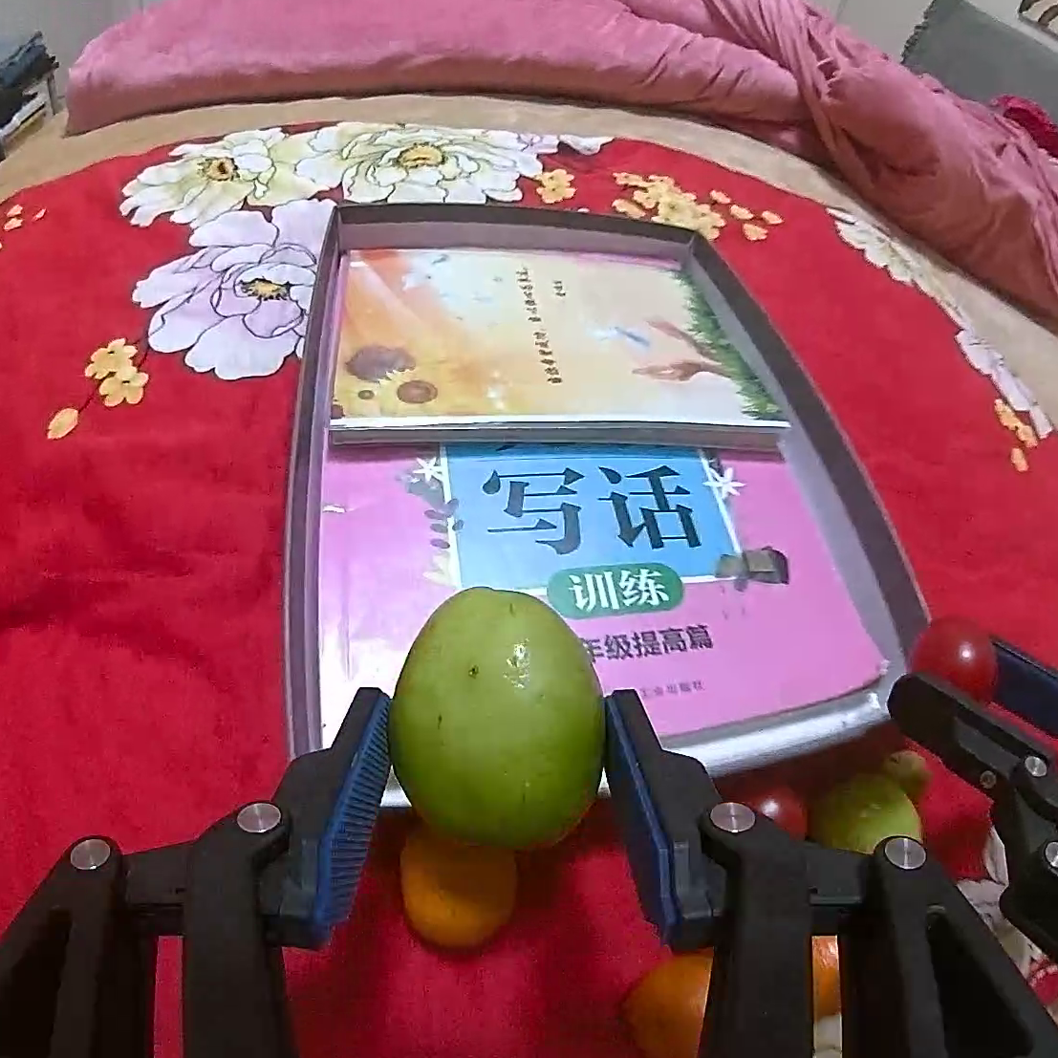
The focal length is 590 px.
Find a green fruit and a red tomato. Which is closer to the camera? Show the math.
Green fruit: pixel (495, 729), depth ~ 10.1 cm
Red tomato: pixel (957, 652), depth ~ 12.4 cm
Compare the depths: 10.1 < 12.4
Closer to the camera: green fruit
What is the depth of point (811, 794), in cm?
17.8
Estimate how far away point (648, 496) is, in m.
0.23
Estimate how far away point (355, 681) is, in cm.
18.1
